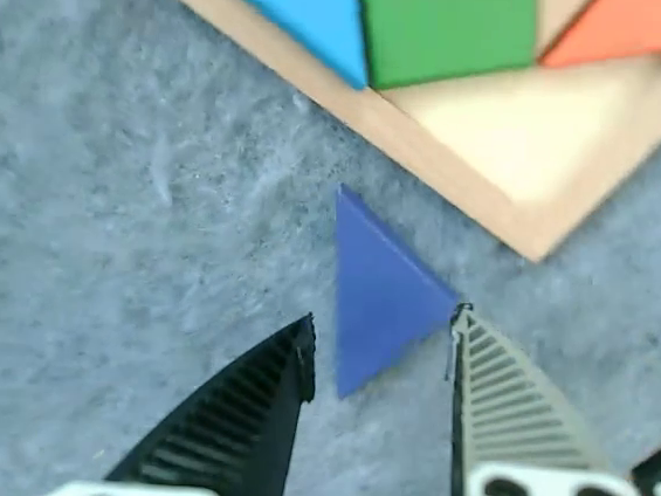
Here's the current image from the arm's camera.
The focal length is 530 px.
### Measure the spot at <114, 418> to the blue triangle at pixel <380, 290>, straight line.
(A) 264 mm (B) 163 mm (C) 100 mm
C

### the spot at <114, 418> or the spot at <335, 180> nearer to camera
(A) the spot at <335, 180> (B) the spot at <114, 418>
A

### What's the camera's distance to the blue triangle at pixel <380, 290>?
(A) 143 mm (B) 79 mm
A

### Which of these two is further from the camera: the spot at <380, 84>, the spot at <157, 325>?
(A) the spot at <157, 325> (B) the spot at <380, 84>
A

